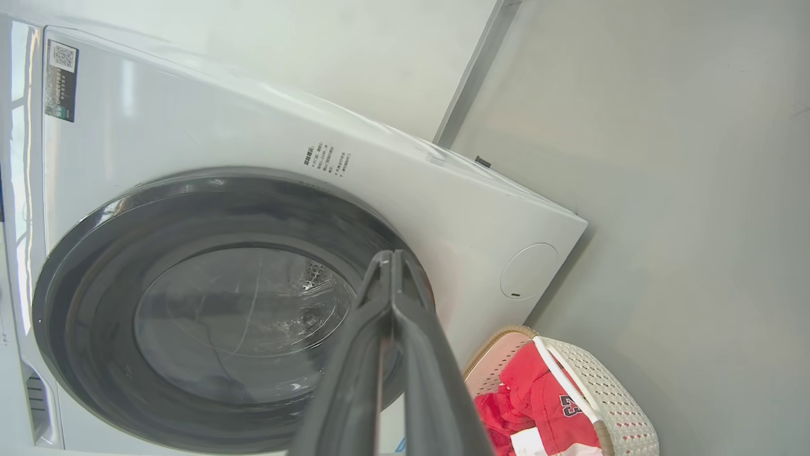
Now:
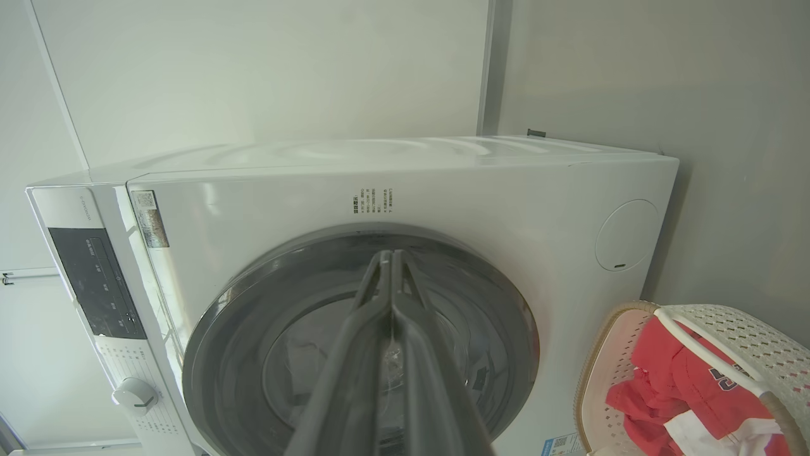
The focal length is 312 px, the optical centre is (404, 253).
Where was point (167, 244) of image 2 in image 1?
[71, 118]
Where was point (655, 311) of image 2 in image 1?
[534, 338]
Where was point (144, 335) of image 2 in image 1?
[3, 217]
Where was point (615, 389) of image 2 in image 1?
[480, 398]
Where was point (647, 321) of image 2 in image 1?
[523, 346]
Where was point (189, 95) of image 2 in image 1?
out of view
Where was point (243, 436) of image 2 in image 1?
[91, 366]
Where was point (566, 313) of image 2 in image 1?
[462, 324]
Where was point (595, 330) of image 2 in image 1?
[480, 345]
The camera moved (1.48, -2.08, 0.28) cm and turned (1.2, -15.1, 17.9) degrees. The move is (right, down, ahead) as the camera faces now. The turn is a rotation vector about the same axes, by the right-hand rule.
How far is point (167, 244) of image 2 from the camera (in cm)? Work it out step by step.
Same point in image 1: (71, 118)
Lens distortion: too large to triangulate
Estimated depth ≈ 35.9 cm
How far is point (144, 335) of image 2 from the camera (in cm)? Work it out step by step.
Same point in image 1: (3, 217)
Lens distortion: too large to triangulate
Estimated depth ≈ 43.6 cm
